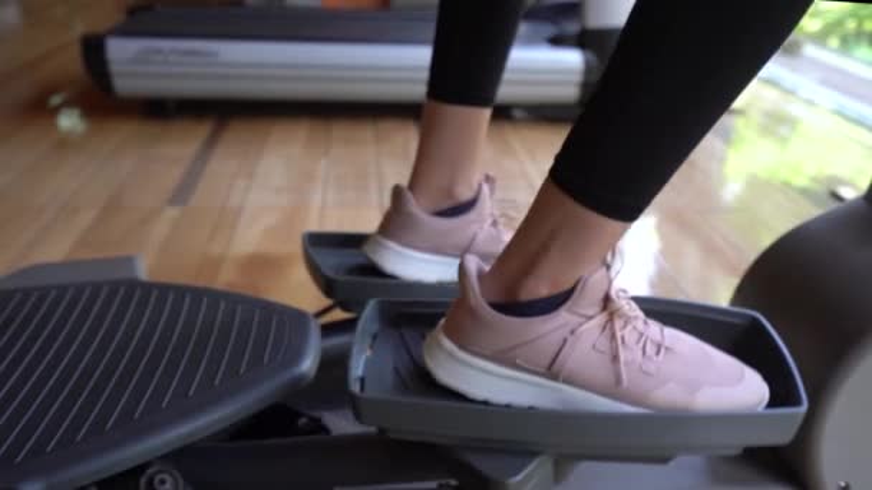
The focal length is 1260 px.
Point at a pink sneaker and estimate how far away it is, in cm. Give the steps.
Location: (583, 356)
Edges: (430, 335), (763, 381)
Apparent size = sqrt((763 - 430)^2 + (381 - 335)^2) = 336 px
Actual size ≈ 25.5 cm
Depth = focal length * actual size / apparent size = 1260 * 25.5 / 336 = 95.6 cm
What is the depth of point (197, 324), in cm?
109.5
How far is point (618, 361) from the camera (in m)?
0.95
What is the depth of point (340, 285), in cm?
125.4
